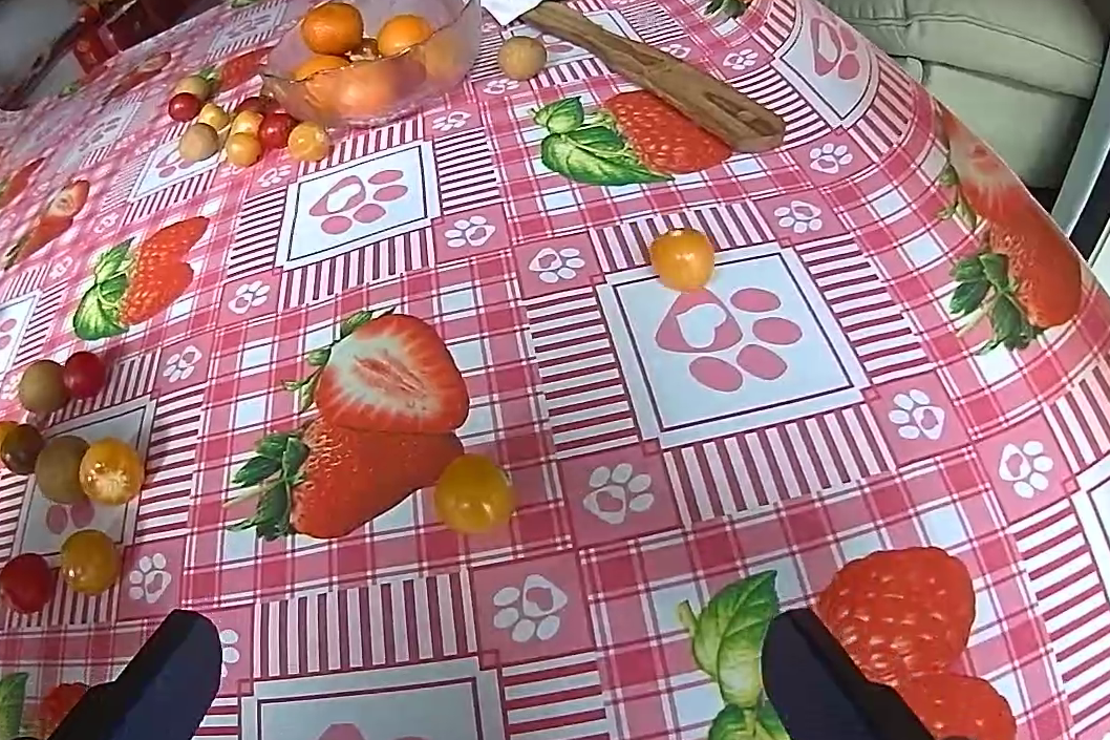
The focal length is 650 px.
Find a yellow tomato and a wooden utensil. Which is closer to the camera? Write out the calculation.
Yellow tomato: at (472, 494), depth ≈ 16.9 cm
Wooden utensil: at (746, 125), depth ≈ 24.0 cm
Depths: 16.9 < 24.0
Closer to the camera: yellow tomato
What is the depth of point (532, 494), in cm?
18.4
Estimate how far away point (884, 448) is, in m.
0.164
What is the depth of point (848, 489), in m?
0.162
